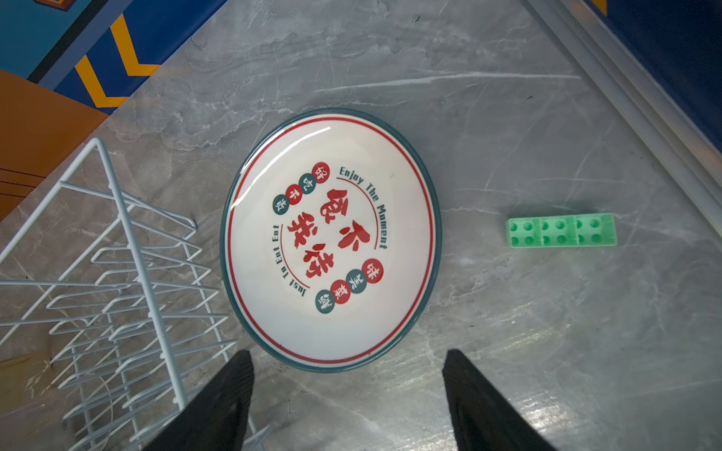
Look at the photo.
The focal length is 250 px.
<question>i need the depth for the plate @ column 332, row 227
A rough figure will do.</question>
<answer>9 in</answer>
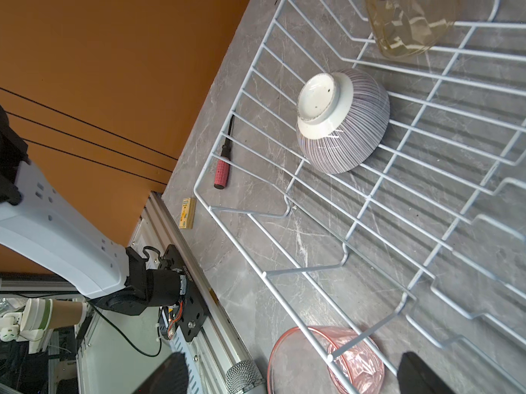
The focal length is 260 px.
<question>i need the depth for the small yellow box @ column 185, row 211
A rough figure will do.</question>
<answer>21 in</answer>
